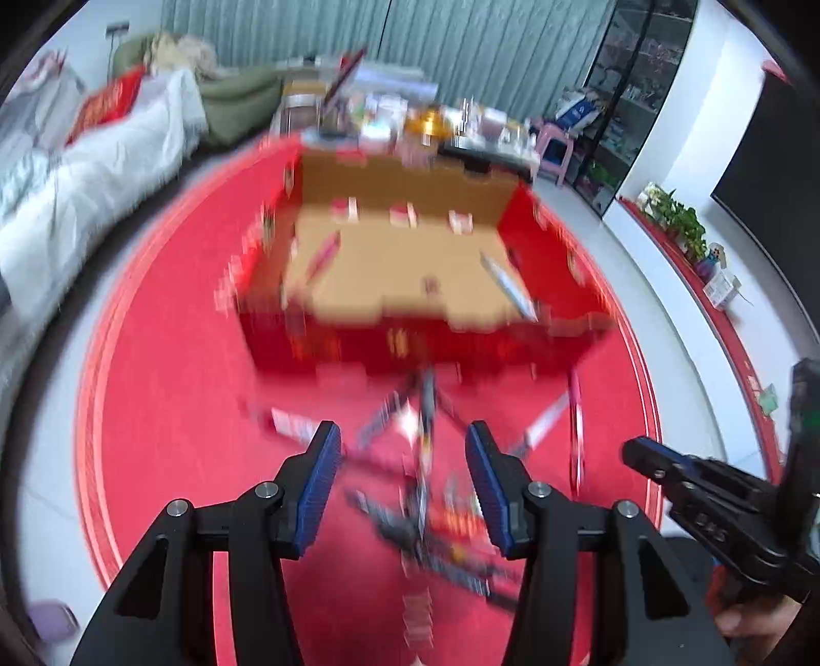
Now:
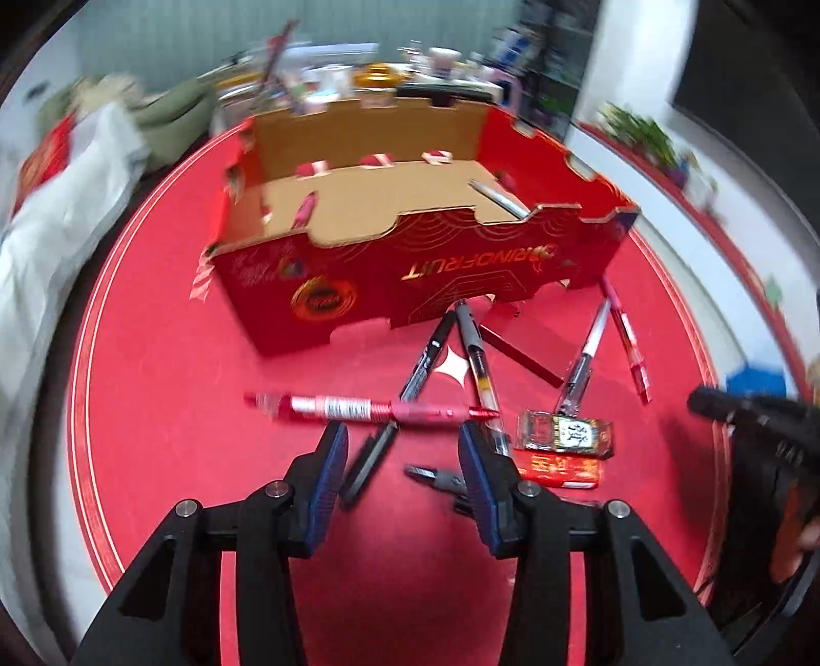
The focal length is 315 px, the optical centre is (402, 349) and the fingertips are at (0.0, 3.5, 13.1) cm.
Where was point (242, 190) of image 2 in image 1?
[275, 234]
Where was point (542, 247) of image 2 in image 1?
[509, 347]
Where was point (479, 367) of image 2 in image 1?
[426, 432]
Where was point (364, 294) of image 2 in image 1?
[348, 351]
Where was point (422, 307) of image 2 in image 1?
[395, 368]
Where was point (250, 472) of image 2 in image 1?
[235, 481]
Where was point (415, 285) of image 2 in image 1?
[392, 351]
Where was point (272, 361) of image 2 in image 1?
[267, 381]
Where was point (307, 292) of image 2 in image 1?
[304, 342]
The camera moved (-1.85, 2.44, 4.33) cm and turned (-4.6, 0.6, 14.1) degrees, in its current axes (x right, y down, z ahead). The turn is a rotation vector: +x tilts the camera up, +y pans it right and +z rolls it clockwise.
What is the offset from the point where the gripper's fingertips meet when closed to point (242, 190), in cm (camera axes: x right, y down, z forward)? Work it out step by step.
Same point in image 1: (275, 234)
Lens distortion: too large to triangulate
Estimated depth ≈ 17.8 cm
Right of the camera ≈ -11.1 cm
Down from the camera ≈ -11.1 cm
From the fingertips = (right, down, depth) − fingertips = (-11.1, -11.1, 17.8) − (0.0, 3.5, 13.1) = (-11.1, -14.6, 4.7) cm
Between the fingers? no
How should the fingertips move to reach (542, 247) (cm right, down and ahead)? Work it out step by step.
Same point in image 1: (509, 347)
Lens distortion: too large to triangulate
Estimated depth ≈ 17.6 cm
Right of the camera ≈ 8.8 cm
Down from the camera ≈ -6.4 cm
From the fingertips = (right, down, depth) − fingertips = (8.8, -6.4, 17.6) − (0.0, 3.5, 13.1) = (8.8, -9.9, 4.5) cm
Between the fingers? no
